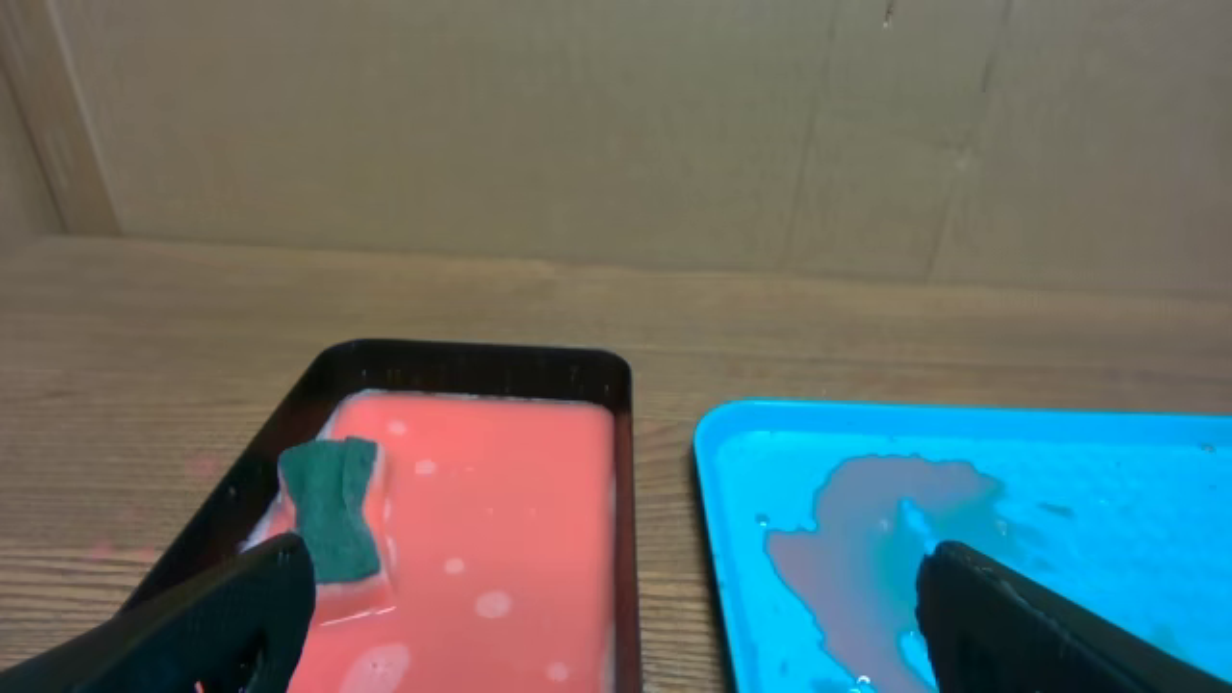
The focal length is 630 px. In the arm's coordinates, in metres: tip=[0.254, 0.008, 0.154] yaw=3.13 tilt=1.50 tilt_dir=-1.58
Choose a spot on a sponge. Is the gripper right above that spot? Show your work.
Sponge: pixel (322, 464)
Spot straight below the gripper: below the image
Offset right in the image ≈ -0.139 m
Offset up in the image ≈ 0.175 m
Image right, in the arm's axes = (cos(yaw), sin(yaw)) = (cos(3.13), sin(3.13)) = (-1.000, 0.012)
Image up, in the arm's axes = (-sin(yaw), cos(yaw)) = (-0.012, -1.000)
Move = offset right · image right + offset up · image up = -0.139 · (-1.000, 0.012) + 0.175 · (-0.012, -1.000) = (0.137, -0.177) m
New position = tip + move = (0.254, 0.008) + (0.137, -0.177) = (0.391, -0.169) m
Distance to move = √(0.137² + (-0.177)²) = 0.224 m
Lined up (within 0.02 m)? 0.224 ≥ 0.02, so no
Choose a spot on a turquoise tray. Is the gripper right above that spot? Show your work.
Turquoise tray: pixel (1084, 493)
Spot straight below the gripper: below the image
Offset right in the image ≈ 0.280 m
Offset up in the image ≈ 0.202 m
Image right, in the arm's axes = (cos(yaw), sin(yaw)) = (cos(3.13), sin(3.13)) = (-1.000, 0.012)
Image up, in the arm's axes = (-sin(yaw), cos(yaw)) = (-0.012, -1.000)
Move = offset right · image right + offset up · image up = 0.280 · (-1.000, 0.012) + 0.202 · (-0.012, -1.000) = (-0.282, -0.199) m
New position = tip + move = (0.254, 0.008) + (-0.282, -0.199) = (-0.028, -0.191) m
Distance to move = √((-0.282)² + (-0.199)²) = 0.345 m
Lined up (within 0.02 m)? 0.345 ≥ 0.02, so no
